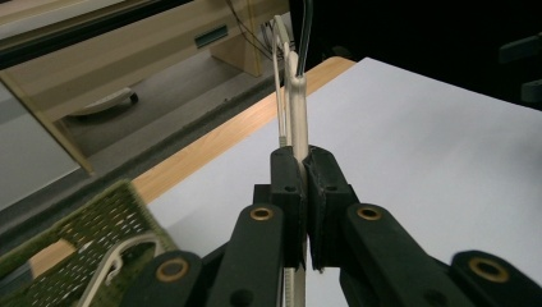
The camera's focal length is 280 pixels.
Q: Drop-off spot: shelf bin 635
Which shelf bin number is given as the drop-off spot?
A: The drop-off spot is shelf bin 635.
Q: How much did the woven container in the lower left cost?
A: The photo can't tell us that.
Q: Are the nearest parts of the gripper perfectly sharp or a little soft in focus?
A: A little soft
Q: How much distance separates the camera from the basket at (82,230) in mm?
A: 323
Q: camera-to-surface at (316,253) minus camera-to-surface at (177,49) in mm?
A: -1351
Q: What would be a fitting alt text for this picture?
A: A black robotic gripper holds a pale, slender object above a table with a white surface, with a woven basket at the lower left.
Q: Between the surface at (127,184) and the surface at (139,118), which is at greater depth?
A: surface at (139,118)
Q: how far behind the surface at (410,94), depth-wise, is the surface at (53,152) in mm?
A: 656
